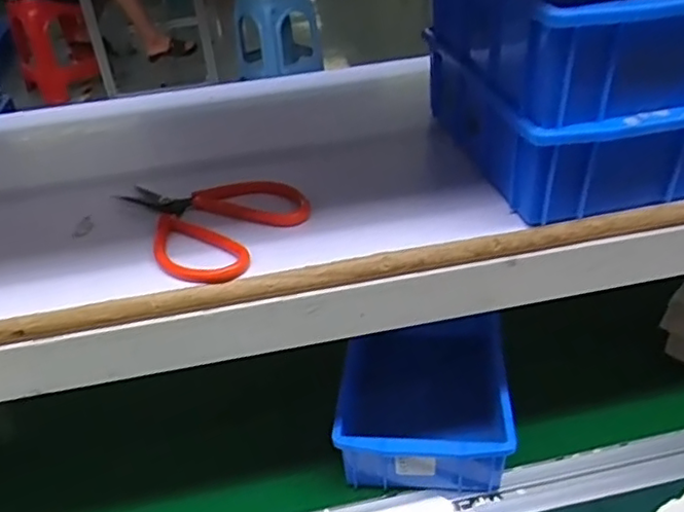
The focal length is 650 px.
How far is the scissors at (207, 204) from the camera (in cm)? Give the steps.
Opposite edges: (117, 198), (297, 188)
Actual span across the line of sight ≈ 11.3 cm
Span in pixels = √((297 − 117)² + (198 − 188)²) = 180 px
Distance = focal length × actual span ÷ span in pixels = 650 × 11.3 ÷ 180 = 40.8 cm
